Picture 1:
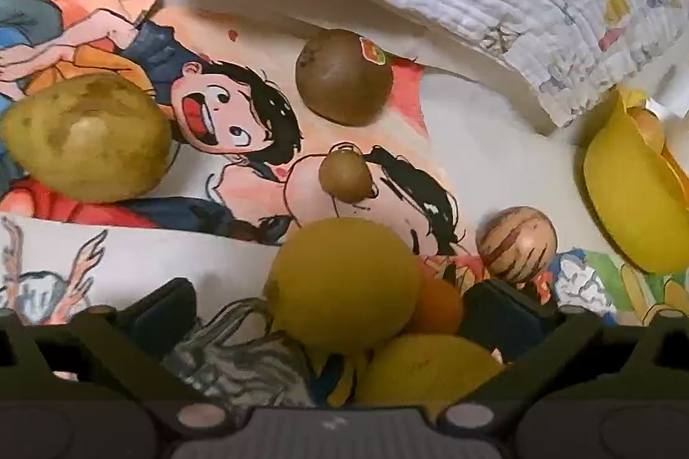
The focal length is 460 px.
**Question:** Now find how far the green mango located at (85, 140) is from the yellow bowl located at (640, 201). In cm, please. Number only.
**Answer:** 41

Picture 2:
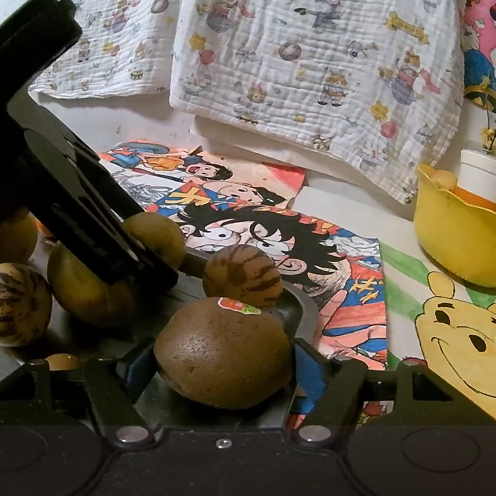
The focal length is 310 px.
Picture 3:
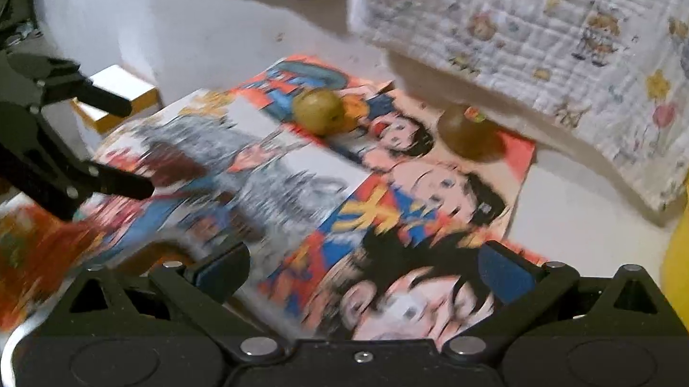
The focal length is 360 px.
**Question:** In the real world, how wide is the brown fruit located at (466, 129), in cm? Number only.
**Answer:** 5

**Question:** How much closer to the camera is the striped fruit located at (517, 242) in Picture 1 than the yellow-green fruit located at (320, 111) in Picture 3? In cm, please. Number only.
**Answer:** 11

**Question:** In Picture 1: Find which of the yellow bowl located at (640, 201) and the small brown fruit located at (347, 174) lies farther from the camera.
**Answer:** yellow bowl

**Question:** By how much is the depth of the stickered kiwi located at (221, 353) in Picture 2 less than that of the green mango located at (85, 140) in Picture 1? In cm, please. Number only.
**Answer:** 3

